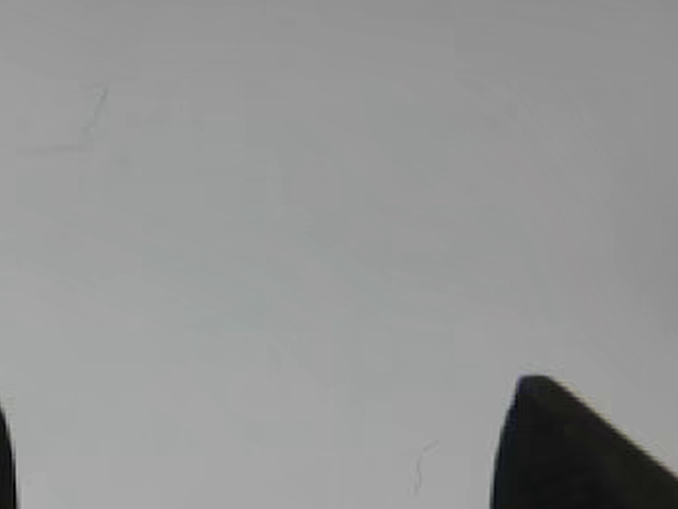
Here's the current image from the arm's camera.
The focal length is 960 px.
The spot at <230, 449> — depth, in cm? 34.2
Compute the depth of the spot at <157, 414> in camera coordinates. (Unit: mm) 347
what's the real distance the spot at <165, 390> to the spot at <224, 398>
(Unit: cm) 2.2
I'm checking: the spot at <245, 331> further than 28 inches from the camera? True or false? false
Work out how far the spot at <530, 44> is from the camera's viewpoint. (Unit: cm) 50.1
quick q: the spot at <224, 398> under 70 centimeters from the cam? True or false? true
